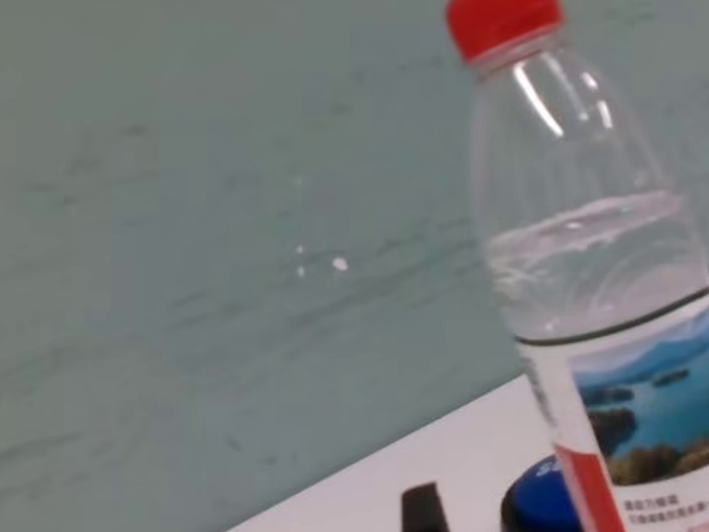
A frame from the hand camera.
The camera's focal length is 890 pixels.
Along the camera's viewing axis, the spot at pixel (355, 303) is 57.6 cm out.
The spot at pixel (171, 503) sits 53.3 cm from the camera.
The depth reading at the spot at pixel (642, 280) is 23.9 cm.
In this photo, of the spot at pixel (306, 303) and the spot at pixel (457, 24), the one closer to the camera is the spot at pixel (457, 24).
